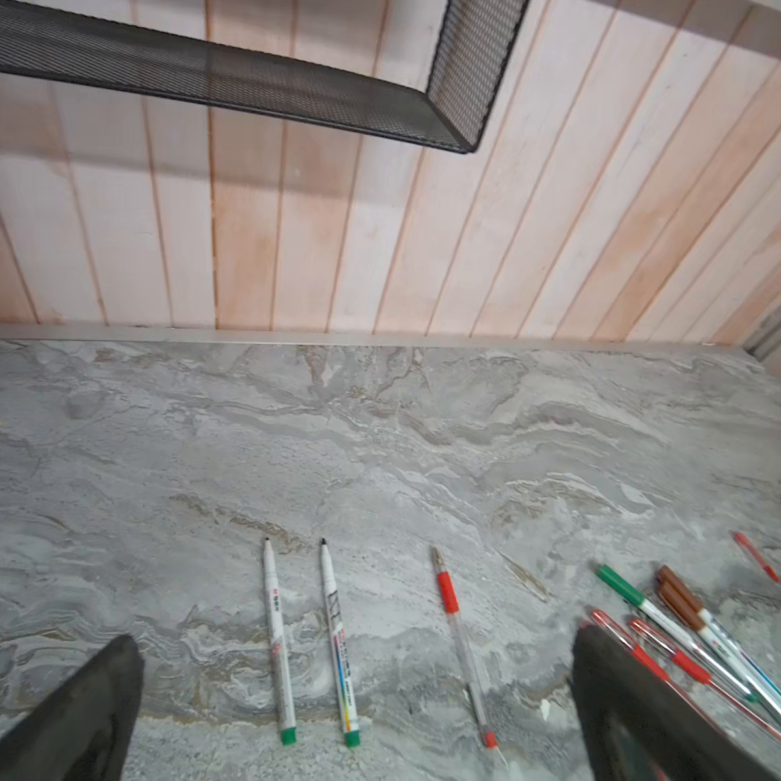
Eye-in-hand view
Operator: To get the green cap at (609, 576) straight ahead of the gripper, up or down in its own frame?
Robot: Down
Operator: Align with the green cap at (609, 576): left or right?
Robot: Right
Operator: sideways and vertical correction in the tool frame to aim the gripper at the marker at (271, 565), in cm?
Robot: Left: 6.3 cm / down: 17.3 cm
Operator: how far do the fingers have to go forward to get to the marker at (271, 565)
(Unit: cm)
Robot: 19.4 cm
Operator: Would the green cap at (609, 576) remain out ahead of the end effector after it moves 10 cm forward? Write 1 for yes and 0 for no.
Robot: 1
